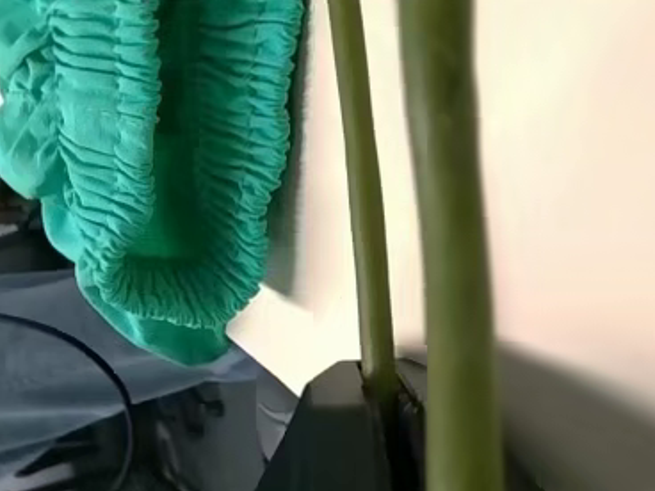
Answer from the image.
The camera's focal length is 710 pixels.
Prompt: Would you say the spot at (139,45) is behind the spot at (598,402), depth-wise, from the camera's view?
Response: yep

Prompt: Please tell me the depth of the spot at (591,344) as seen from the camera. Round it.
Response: The z-distance from the camera to the spot at (591,344) is 7 centimeters.

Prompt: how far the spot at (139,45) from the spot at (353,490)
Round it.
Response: Taking depth into account, the spot at (139,45) and the spot at (353,490) are 8 centimeters apart.

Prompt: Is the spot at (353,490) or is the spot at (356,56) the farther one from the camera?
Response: From the camera's viewpoint, the farther of the spot at (353,490) and the spot at (356,56) is the spot at (356,56).

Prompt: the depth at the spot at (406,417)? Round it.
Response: From where the picture was taken, the spot at (406,417) is about 7 centimeters away.

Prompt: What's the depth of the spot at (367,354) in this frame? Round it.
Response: The range from the camera to the spot at (367,354) is 8 centimeters.

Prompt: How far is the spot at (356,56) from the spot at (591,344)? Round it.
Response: The estimated distance from the spot at (591,344) to the spot at (356,56) is 4 centimeters.

